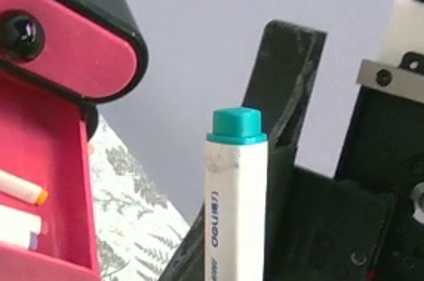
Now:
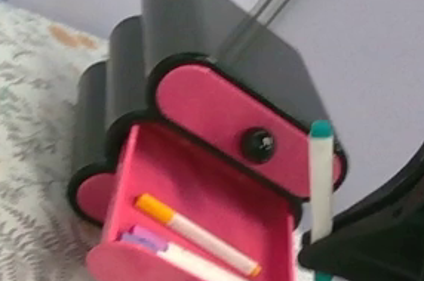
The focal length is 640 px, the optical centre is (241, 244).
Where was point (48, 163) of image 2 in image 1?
out of view
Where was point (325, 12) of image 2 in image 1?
out of view
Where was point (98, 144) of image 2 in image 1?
out of view
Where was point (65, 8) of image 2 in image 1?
out of view
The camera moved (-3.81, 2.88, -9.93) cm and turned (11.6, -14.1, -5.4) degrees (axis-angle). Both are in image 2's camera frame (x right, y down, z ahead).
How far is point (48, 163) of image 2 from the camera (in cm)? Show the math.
Match in image 1: out of view, so can't triangulate
Estimated depth ≈ 57.5 cm
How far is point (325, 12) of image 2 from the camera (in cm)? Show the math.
Match in image 1: out of view, so can't triangulate
Estimated depth ≈ 91.5 cm
